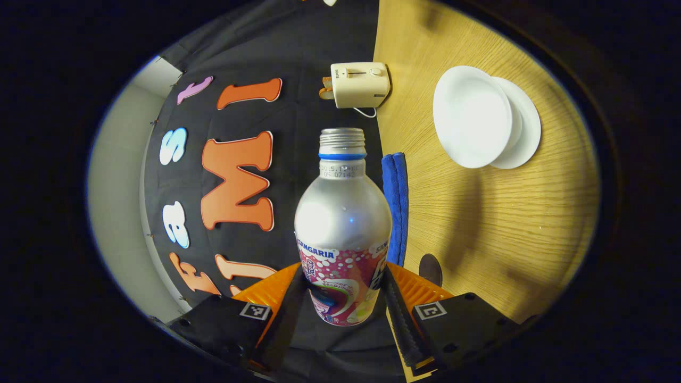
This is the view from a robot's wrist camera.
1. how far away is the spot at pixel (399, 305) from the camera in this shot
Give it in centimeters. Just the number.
7.6
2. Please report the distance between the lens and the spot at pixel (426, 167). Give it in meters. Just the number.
0.276
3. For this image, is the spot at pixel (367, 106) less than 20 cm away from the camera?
no
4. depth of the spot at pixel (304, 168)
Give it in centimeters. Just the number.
52.7
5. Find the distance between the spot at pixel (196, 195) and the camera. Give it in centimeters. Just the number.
47.8
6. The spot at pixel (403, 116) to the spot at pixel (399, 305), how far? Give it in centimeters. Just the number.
40.8
